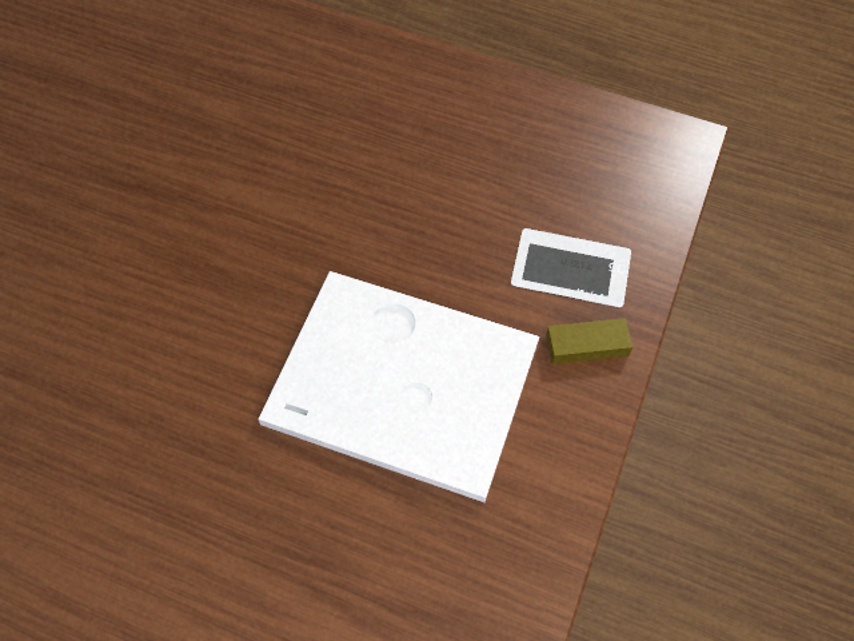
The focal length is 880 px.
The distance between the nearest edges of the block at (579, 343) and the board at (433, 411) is 0.7cm.
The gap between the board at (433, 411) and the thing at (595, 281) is 4.1cm.
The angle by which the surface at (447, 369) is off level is 0 degrees.
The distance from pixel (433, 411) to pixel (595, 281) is 16.8cm.
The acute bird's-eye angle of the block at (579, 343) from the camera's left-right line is 7 degrees.
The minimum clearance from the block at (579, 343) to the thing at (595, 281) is 1.7cm.
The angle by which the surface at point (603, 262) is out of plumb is 90 degrees.
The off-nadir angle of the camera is 29 degrees.
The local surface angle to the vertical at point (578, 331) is 90 degrees.
